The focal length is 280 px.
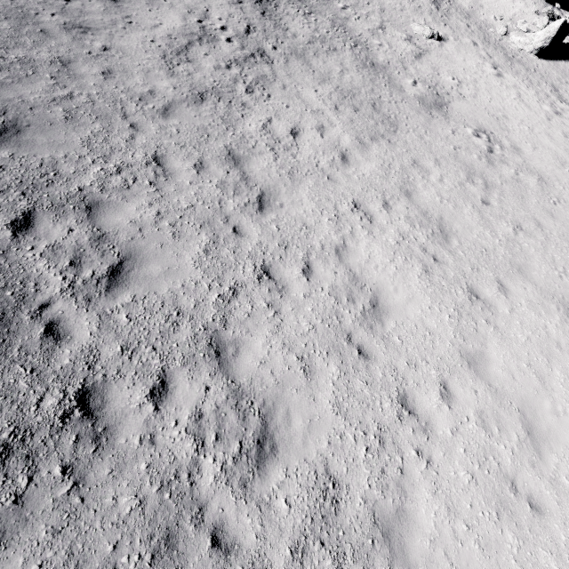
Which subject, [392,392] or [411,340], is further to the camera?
[411,340]

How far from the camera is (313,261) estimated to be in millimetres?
7309

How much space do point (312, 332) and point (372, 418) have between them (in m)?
2.05

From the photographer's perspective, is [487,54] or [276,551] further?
[487,54]

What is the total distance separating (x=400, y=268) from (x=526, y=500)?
5422 mm

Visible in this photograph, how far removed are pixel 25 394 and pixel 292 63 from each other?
15.3 meters

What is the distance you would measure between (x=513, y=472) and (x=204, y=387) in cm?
633

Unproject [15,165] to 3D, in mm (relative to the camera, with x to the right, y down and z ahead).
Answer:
(-5535, -2443, 5855)

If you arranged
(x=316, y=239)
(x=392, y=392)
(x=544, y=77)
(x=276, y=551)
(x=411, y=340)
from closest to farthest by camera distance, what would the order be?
(x=276, y=551) → (x=392, y=392) → (x=411, y=340) → (x=316, y=239) → (x=544, y=77)

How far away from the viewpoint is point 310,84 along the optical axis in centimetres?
1246

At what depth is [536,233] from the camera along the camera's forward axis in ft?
32.9

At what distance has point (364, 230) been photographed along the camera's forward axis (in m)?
8.48

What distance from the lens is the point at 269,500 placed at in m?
4.49

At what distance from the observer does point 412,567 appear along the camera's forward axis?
180 inches

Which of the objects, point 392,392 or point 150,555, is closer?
point 150,555

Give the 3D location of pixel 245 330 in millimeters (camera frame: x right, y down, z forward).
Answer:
(-792, 937, 5824)

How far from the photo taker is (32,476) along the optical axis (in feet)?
12.2

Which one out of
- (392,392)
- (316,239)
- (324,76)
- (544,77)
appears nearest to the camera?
(392,392)

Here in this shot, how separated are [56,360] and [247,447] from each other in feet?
11.0

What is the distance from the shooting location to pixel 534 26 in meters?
23.9

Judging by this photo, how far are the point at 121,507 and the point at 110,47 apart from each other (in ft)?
39.8

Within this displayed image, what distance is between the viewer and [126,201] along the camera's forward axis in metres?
6.41

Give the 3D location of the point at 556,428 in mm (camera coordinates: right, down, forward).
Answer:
(6102, 3235, 6371)
